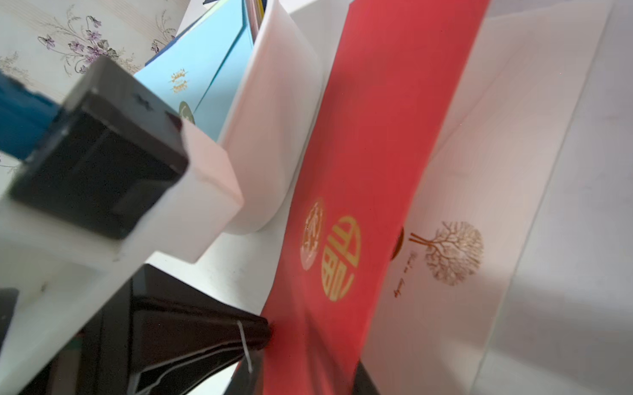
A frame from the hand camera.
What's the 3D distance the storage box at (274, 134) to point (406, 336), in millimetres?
120 millimetres
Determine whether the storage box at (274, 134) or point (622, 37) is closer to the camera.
point (622, 37)
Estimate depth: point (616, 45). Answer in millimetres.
110 millimetres
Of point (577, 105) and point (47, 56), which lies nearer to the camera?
point (577, 105)
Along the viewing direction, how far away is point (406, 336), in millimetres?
121 millimetres
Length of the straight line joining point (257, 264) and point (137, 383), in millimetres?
106 millimetres
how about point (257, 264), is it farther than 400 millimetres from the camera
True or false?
false
